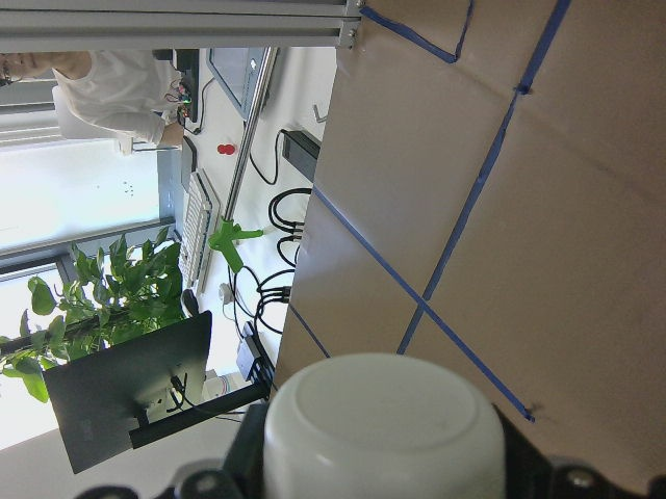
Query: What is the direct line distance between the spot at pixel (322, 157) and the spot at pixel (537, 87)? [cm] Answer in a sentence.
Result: Between the spot at pixel (322, 157) and the spot at pixel (537, 87), the distance is 31.6 centimeters.
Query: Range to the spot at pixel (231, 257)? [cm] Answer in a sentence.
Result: Measured from the camera, the spot at pixel (231, 257) is 100.7 centimeters away.
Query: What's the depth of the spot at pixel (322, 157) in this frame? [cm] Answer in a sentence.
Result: From the viewpoint of this photo, the spot at pixel (322, 157) is 63.9 centimeters away.
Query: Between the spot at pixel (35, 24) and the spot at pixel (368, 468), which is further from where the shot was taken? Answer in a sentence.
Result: Ranking the spot at pixel (368, 468) and the spot at pixel (35, 24) by depth, the farther comes out as the spot at pixel (35, 24).
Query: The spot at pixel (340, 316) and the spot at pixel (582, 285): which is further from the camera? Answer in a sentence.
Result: Of the pair the spot at pixel (340, 316) and the spot at pixel (582, 285), the one farther out is the spot at pixel (340, 316).
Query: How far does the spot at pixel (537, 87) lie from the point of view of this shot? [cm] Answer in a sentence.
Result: The distance between the camera and the spot at pixel (537, 87) comes out to 37.6 centimeters.
